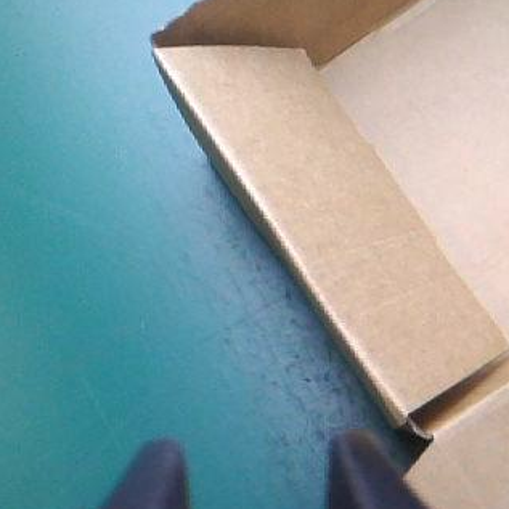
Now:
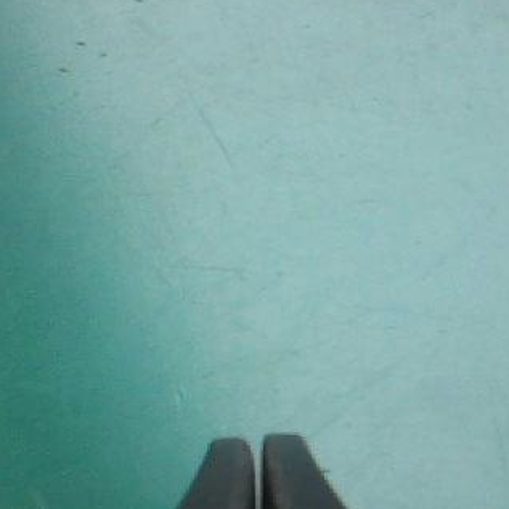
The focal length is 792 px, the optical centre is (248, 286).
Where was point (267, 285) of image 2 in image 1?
out of view
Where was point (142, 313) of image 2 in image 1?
out of view
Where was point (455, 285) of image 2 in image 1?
out of view
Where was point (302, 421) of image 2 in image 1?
out of view
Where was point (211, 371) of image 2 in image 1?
out of view
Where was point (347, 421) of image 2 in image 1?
out of view
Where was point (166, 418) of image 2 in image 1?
out of view
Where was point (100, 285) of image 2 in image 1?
out of view
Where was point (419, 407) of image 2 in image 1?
out of view
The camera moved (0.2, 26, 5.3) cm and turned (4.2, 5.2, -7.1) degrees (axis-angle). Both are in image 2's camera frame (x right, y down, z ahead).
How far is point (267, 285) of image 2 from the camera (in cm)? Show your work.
Match in image 1: out of view, so can't triangulate
Depth by eye ≈ 27.6 cm
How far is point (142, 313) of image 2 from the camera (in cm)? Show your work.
Match in image 1: out of view, so can't triangulate
Depth by eye ≈ 27.4 cm
